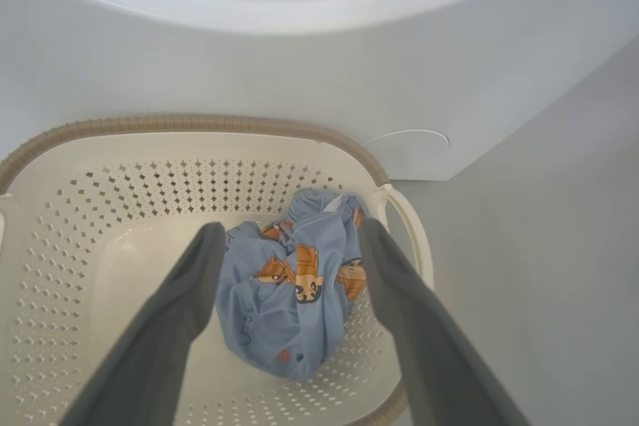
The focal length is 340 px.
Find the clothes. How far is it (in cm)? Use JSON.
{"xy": [287, 302], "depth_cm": 27.6}
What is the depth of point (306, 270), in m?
0.26
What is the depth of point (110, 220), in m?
0.32
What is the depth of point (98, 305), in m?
0.31
